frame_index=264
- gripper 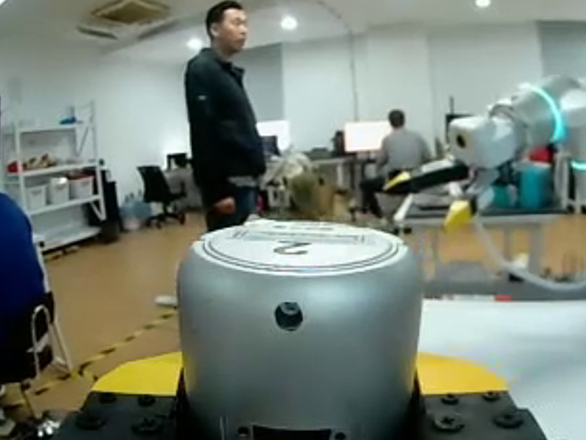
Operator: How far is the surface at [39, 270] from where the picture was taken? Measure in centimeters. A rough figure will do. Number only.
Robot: 126
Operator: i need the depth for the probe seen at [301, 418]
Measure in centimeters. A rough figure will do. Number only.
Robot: 7
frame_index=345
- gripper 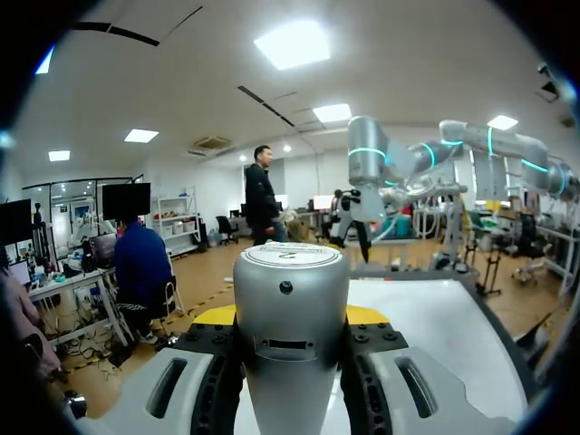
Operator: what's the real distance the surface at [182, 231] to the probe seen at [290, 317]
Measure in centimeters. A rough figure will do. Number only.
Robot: 499
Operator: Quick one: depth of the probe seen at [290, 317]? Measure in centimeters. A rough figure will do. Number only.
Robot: 7
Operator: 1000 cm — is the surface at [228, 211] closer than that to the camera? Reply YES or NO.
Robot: YES
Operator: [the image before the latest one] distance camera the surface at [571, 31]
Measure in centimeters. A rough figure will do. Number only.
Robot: 371
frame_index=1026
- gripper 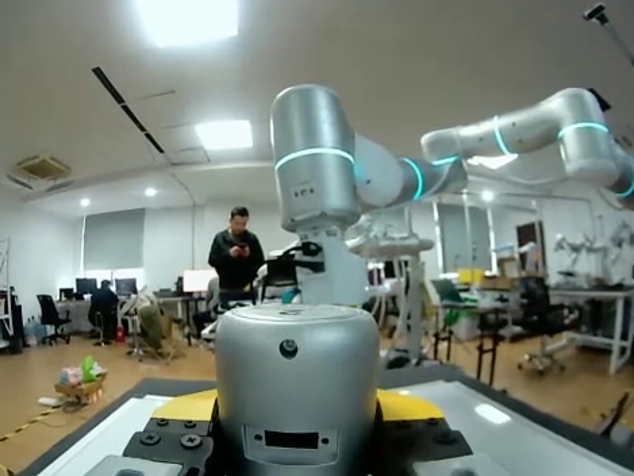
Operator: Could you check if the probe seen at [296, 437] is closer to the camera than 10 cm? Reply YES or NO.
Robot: YES
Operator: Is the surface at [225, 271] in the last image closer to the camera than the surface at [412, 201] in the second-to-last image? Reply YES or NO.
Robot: NO
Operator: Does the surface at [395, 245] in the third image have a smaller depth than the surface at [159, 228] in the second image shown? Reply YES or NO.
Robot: YES
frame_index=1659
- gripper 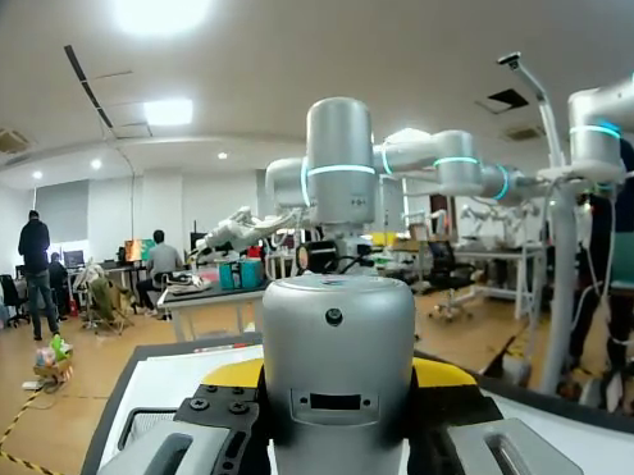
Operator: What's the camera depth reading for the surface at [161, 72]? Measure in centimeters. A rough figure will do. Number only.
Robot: 190
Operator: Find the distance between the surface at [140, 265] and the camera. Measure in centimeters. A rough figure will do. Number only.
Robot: 386
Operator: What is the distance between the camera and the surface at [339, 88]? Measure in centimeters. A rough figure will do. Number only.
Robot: 267
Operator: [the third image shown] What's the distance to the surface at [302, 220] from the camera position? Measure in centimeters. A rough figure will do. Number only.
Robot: 32
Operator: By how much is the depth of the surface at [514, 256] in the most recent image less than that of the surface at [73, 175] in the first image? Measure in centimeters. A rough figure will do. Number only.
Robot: 209
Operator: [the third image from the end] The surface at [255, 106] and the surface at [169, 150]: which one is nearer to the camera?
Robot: surface at [255, 106]
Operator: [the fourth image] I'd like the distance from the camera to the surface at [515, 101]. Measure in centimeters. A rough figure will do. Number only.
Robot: 238
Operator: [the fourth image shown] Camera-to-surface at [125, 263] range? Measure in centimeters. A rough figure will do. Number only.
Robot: 382
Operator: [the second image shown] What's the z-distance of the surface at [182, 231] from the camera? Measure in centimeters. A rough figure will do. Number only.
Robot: 420
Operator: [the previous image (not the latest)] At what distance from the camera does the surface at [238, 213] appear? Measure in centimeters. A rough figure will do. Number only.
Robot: 285
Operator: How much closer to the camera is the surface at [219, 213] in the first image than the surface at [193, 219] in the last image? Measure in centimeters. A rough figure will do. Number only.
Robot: 268
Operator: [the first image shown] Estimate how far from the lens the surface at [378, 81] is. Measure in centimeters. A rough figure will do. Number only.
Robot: 476
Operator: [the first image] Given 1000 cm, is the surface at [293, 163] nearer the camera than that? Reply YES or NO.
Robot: YES
